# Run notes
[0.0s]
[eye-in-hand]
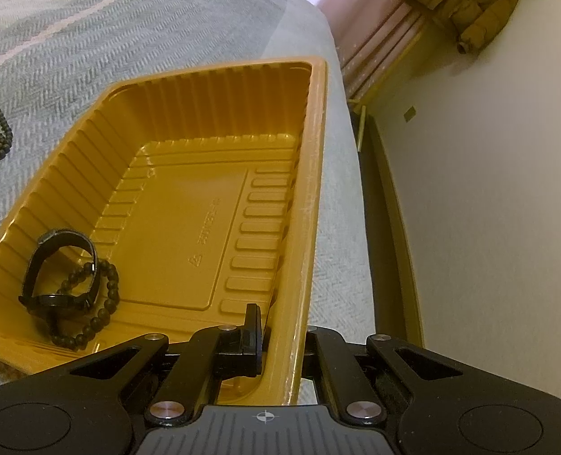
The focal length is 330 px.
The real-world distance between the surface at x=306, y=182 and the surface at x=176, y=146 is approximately 7.7 in.
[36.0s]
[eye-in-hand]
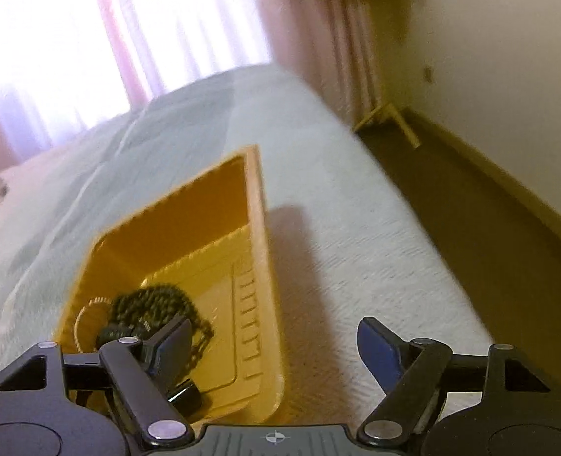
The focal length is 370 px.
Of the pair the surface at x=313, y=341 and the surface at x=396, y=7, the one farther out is the surface at x=396, y=7.
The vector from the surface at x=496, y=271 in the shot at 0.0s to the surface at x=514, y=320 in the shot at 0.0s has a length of 7.7 in.
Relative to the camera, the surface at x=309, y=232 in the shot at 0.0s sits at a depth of 4.8 in.
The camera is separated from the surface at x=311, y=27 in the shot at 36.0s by 66.0 in.
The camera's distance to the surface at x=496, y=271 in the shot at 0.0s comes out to 38.7 in.
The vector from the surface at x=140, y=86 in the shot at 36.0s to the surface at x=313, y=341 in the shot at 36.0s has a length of 70.5 in.
